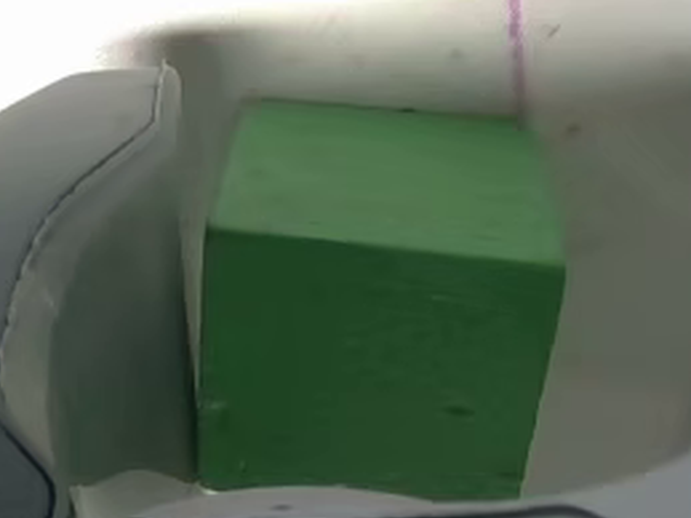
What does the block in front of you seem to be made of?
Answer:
Painted wood
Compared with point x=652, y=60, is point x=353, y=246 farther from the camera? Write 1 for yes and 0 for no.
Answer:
0
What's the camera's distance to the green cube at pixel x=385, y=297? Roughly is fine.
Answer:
5 in.
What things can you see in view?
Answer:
A green block, gripper fingers, and a pale surface with a pinkish-purple line
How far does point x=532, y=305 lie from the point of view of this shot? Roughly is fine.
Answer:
5 in.
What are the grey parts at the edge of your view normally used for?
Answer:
They are gripper fingers, normally used for grasping and holding objects.
